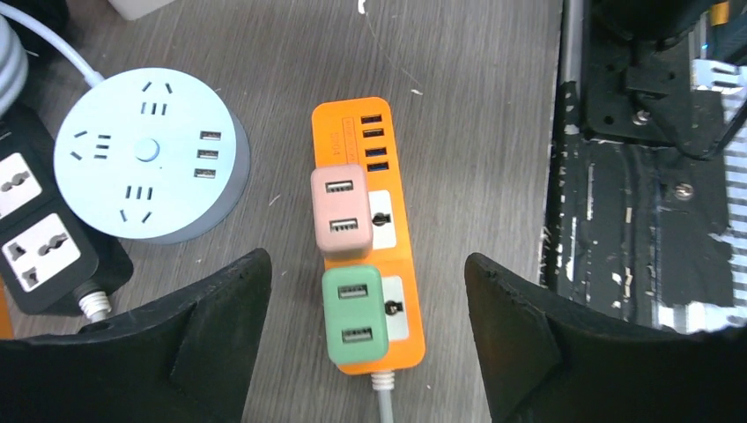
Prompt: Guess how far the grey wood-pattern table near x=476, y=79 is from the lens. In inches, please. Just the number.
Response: 10.6

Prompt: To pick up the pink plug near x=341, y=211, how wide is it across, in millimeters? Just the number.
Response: 25

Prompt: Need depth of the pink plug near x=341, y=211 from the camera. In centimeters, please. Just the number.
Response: 17.0

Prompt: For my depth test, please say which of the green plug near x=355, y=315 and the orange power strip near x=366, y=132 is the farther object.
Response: orange power strip

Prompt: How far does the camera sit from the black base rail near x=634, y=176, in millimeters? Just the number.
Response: 249

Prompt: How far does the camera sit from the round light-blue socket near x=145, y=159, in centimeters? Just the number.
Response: 22.4

